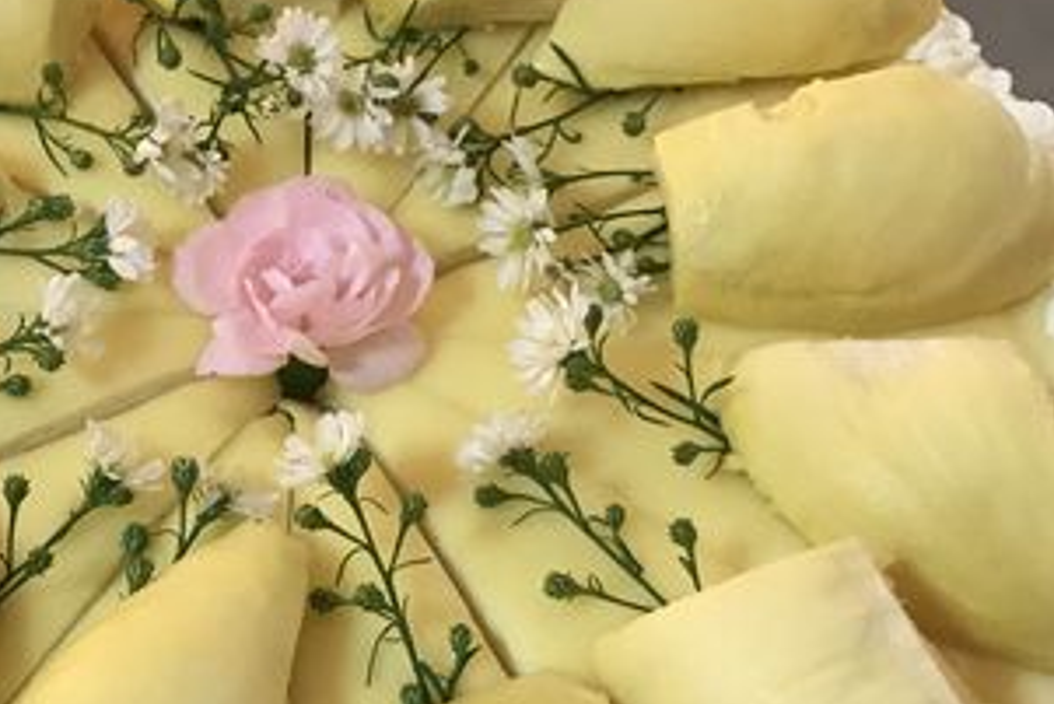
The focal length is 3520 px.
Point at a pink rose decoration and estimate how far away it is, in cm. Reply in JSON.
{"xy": [306, 285], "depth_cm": 56.1}
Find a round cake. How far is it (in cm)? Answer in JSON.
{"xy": [309, 523], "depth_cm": 55.0}
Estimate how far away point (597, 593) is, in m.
0.534
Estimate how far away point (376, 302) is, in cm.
56.2
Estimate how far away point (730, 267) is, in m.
0.560
